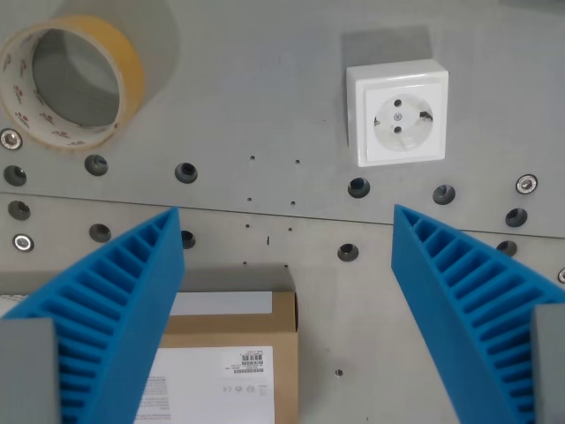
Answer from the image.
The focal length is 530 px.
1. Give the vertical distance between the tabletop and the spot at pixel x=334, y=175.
0.0cm
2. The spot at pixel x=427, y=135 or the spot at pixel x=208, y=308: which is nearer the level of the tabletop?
the spot at pixel x=208, y=308
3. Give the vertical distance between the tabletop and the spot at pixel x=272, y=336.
6.3cm
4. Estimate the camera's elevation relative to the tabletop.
40.3cm
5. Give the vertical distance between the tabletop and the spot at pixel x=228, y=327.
5.6cm
